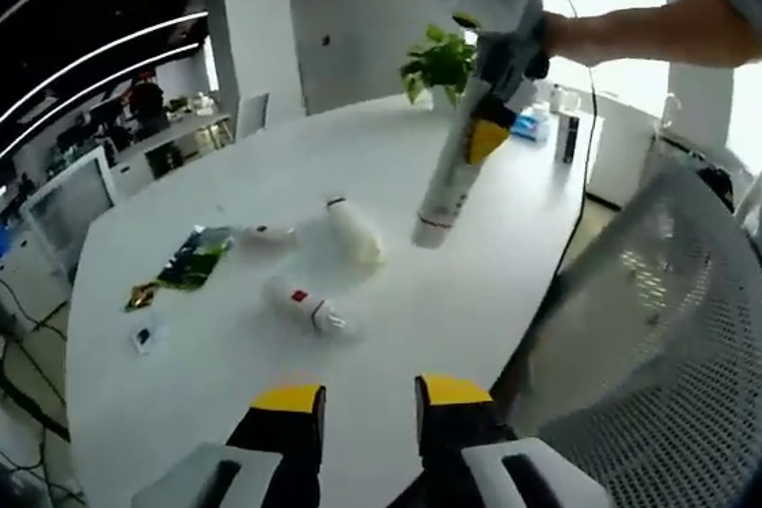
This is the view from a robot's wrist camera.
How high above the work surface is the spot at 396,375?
0.0 cm.
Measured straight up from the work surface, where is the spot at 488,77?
22.9 cm.
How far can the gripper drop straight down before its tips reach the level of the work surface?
13.2 cm.
